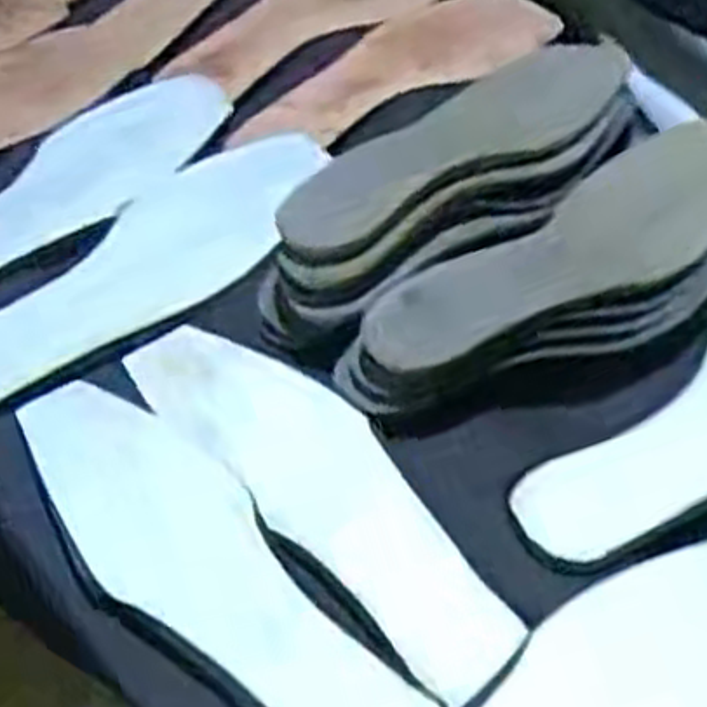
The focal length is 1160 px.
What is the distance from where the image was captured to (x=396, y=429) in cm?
59.4

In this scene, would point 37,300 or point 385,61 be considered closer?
point 37,300

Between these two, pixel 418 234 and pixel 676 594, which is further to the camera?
pixel 418 234

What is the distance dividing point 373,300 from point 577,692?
21.9 centimetres

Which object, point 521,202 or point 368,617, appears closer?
point 368,617

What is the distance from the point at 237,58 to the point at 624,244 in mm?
323

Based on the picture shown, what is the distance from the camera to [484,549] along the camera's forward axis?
0.546 m

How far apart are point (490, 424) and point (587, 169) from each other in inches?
6.66

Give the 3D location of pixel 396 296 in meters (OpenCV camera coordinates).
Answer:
(0.021, -0.028, 0.600)

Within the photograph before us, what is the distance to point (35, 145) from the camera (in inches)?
29.39

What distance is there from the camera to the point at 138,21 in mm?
852

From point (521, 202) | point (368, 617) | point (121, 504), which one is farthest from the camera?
point (521, 202)

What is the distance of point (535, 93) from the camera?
68.1cm

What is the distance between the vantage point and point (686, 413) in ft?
1.964

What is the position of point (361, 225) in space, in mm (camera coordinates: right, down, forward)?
(3, -64, 599)

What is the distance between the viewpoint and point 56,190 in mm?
719

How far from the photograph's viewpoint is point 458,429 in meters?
0.592

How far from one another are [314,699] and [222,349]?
0.694 ft

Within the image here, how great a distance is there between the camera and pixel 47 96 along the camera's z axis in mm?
852

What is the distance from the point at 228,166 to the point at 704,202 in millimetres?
283

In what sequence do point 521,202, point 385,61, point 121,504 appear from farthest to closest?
point 385,61 → point 521,202 → point 121,504

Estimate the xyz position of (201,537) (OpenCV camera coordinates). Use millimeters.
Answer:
(-74, 90, 556)

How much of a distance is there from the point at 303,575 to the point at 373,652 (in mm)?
49
